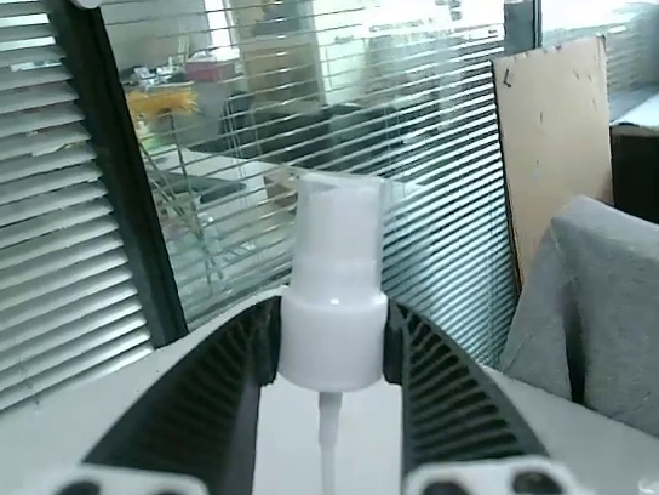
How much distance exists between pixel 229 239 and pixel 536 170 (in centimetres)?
62.3

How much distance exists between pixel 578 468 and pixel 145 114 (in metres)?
0.61

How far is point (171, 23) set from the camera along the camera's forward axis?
0.70 m

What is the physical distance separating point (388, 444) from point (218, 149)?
1.509 feet

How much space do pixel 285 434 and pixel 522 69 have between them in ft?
2.64

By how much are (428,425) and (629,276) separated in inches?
15.03

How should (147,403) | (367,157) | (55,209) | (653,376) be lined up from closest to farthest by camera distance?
(147,403) < (653,376) < (55,209) < (367,157)

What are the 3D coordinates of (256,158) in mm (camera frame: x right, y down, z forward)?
(-108, -131, 804)

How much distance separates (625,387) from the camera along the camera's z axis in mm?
454

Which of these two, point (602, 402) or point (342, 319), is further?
point (602, 402)

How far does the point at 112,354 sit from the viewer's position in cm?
69.0

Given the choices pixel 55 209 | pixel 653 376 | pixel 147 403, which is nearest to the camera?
pixel 147 403

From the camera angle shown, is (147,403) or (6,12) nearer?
(147,403)

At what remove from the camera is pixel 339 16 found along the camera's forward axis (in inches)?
33.82

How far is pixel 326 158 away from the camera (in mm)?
882

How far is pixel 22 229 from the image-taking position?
612mm

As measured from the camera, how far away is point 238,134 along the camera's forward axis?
78.0 centimetres

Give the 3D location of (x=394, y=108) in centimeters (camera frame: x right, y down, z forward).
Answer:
(11.5, -24.6, 96.0)

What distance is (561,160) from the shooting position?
111.7 centimetres

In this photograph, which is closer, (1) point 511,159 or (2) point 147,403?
(2) point 147,403

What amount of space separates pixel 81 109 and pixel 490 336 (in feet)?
3.09

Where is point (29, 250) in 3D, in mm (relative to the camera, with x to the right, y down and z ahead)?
(-332, 3, 619)

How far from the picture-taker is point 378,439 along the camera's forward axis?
1.682 feet
